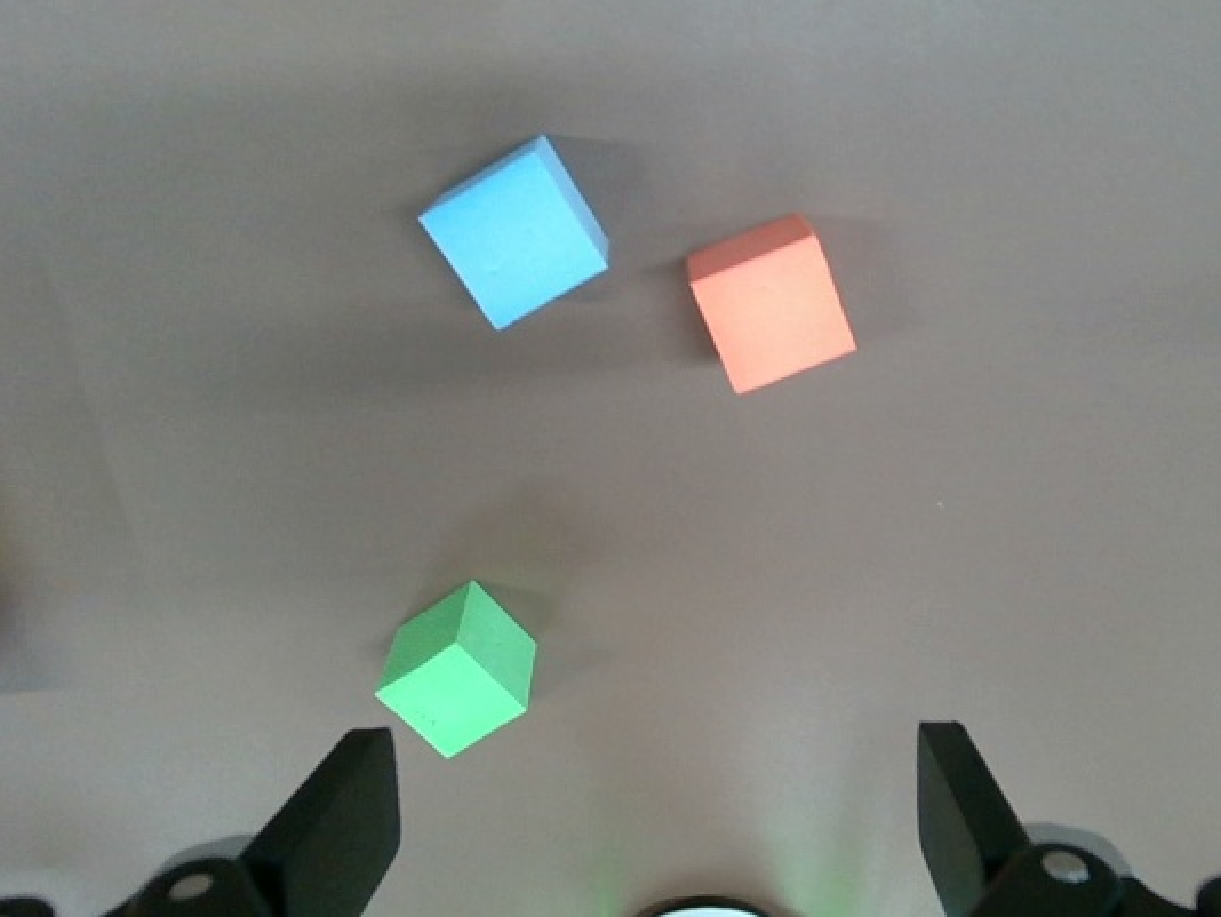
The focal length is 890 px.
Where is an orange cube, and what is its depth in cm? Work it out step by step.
Position in the image: (764, 289)
Edge pixels: (743, 234), (796, 371)
Apparent size = √((796 − 743)² + (371 − 234)²) = 147 px
True size ≈ 7.3 cm
Distance = focal length × true size ÷ apparent size = 890 × 7.3 ÷ 147 = 44.2 cm
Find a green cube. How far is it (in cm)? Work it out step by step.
Position in the image: (460, 666)
Edge pixels: (407, 722), (513, 622)
Apparent size = √((513 − 407)² + (722 − 622)²) = 146 px
True size ≈ 8.0 cm
Distance = focal length × true size ÷ apparent size = 890 × 8.0 ÷ 146 = 48.8 cm
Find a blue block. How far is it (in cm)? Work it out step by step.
Position in the image: (515, 229)
Edge pixels: (479, 172), (554, 297)
Apparent size = √((554 − 479)² + (297 − 172)²) = 146 px
True size ≈ 6.3 cm
Distance = focal length × true size ÷ apparent size = 890 × 6.3 ÷ 146 = 38.4 cm
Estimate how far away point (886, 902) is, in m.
0.68
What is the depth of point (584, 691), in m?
0.57
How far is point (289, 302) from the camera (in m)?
0.45
